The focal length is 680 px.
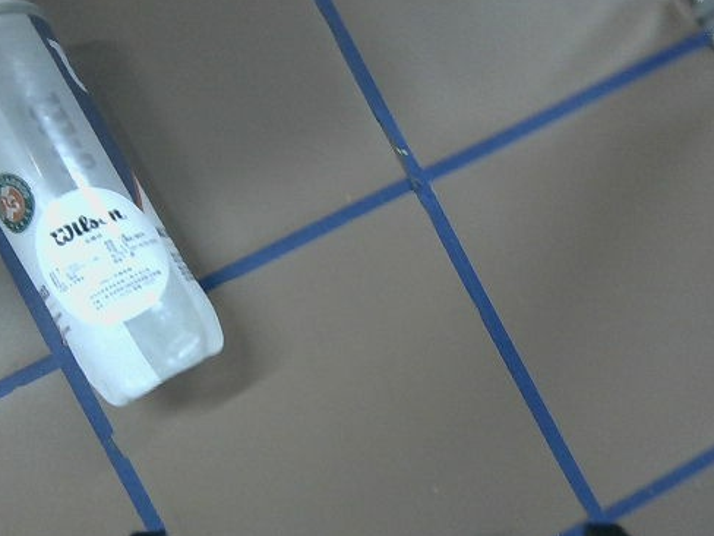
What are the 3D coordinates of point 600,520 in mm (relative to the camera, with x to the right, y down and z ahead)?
(151, 157, 423)

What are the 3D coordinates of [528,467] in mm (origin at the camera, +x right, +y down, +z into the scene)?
(106, 123, 420)

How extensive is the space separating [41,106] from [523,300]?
0.294 m

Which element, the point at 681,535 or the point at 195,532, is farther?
the point at 681,535

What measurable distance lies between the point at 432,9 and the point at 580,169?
137mm

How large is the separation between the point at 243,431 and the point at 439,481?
123mm

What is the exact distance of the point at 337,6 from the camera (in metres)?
0.429

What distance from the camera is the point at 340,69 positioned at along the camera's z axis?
42.6 centimetres

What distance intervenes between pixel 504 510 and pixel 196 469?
0.188 meters

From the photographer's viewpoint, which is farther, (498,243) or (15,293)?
(498,243)

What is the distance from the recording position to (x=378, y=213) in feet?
1.381

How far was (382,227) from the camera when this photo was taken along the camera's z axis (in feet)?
1.380

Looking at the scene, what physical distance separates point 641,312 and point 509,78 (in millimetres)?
169

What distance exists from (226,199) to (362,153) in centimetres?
8.8

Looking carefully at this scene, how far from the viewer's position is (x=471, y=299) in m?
0.424

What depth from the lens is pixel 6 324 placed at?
38.7 centimetres

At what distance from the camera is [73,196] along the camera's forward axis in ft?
1.074

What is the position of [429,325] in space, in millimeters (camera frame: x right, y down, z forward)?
(44, 36, 419)

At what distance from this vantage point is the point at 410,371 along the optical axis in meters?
0.415

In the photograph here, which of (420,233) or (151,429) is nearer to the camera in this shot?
(151,429)

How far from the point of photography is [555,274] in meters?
0.433
